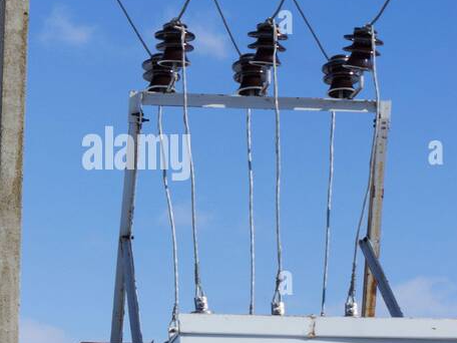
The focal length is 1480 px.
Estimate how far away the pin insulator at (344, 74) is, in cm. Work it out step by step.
Opposite edges: (342, 54), (342, 100)
Real size ≈ 29.5 cm
Apparent size = 100 - 54 = 46 px
Depth = focal length · real size / apparent size = 1480 · 29.5 / 46 = 949.1 cm
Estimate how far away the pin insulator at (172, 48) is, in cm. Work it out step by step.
Opposite edges: (155, 32), (187, 64)
Real size ≈ 27.8 cm
Apparent size = √((187 - 155)² + (64 - 32)²) = 45 px
Depth = focal length · real size / apparent size = 1480 · 27.8 / 45 = 914.3 cm
